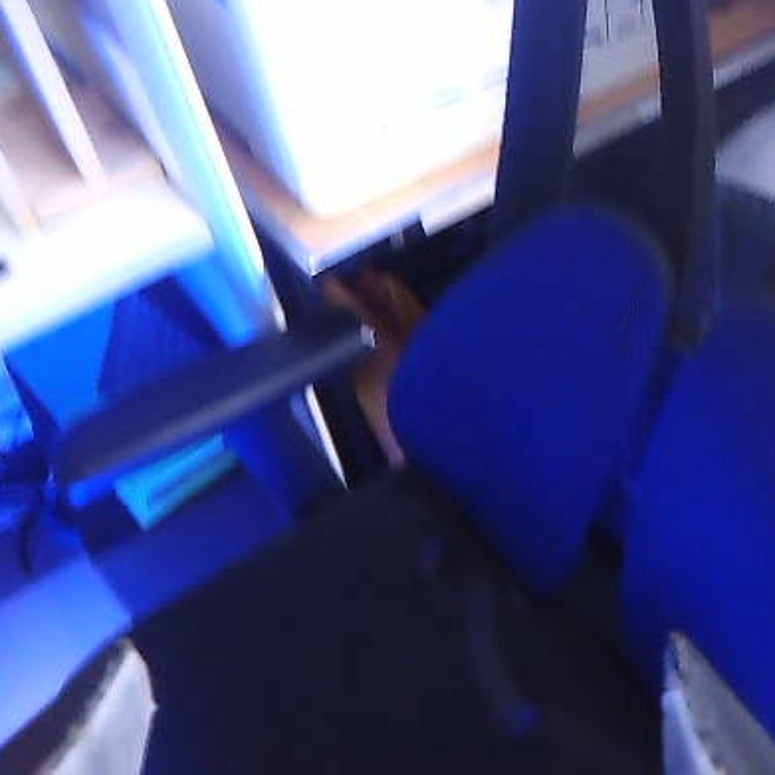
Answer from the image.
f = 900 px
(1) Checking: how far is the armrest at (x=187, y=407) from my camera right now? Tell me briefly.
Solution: In this image, the depth of the armrest at (x=187, y=407) is roughly 70.2 cm.
